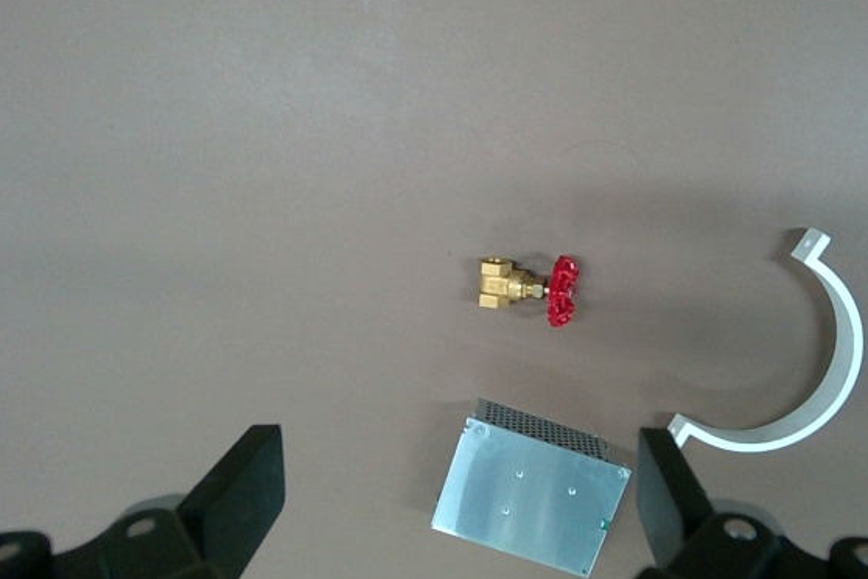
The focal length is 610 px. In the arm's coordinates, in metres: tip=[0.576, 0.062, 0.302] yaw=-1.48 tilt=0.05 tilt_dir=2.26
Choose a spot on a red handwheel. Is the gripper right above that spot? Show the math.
Red handwheel: pixel (563, 273)
Spot straight below the gripper: (499, 273)
Offset right in the picture ≈ 0.046 m
Offset up in the picture ≈ 0.002 m
Picture right, in the arm's axes = (cos(yaw), sin(yaw)) = (cos(-1.48), sin(-1.48)) = (0.091, -0.996)
Picture up, in the arm's axes = (-sin(yaw), cos(yaw)) = (0.996, 0.091)
Move = offset right × picture right + offset up × picture up = 0.046 × (0.091, -0.996) + 0.002 × (0.996, 0.091) = (0.006, -0.046) m
Target = tip + move = (0.576, 0.062) + (0.006, -0.046) = (0.582, 0.016) m
Length of the move = √(0.006² + (-0.046)²) = 0.046 m
Lined up (within 0.02 m)? 0.046 ≥ 0.02, so no
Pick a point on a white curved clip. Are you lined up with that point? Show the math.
White curved clip: pixel (815, 411)
Spot straight below the gripper: (499, 273)
Offset right in the picture ≈ 0.240 m
Offset up in the picture ≈ -0.112 m
Picture right, in the arm's axes = (cos(yaw), sin(yaw)) = (cos(-1.48), sin(-1.48)) = (0.091, -0.996)
Picture up, in the arm's axes = (-sin(yaw), cos(yaw)) = (0.996, 0.091)
Move = offset right × picture right + offset up × picture up = 0.240 × (0.091, -0.996) + (-0.112) × (0.996, 0.091) = (-0.090, -0.249) m
Target = tip + move = (0.576, 0.062) + (-0.090, -0.249) = (0.486, -0.187) m
Length of the move = √((-0.090)² + (-0.249)²) = 0.265 m
Lined up (within 0.02 m)? 0.265 ≥ 0.02, so no
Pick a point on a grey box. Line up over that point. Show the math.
Grey box: pixel (532, 491)
Spot straight below the gripper: (499, 273)
Offset right in the picture ≈ 0.023 m
Offset up in the picture ≈ -0.167 m
Picture right, in the arm's axes = (cos(yaw), sin(yaw)) = (cos(-1.48), sin(-1.48)) = (0.091, -0.996)
Picture up, in the arm's axes = (-sin(yaw), cos(yaw)) = (0.996, 0.091)
Move = offset right × picture right + offset up × picture up = 0.023 × (0.091, -0.996) + (-0.167) × (0.996, 0.091) = (-0.164, -0.038) m
Target = tip + move = (0.576, 0.062) + (-0.164, -0.038) = (0.412, 0.024) m
Length of the move = √((-0.164)² + (-0.038)²) = 0.168 m
Already lined up (within 0.02 m)? 0.168 ≥ 0.02, so no
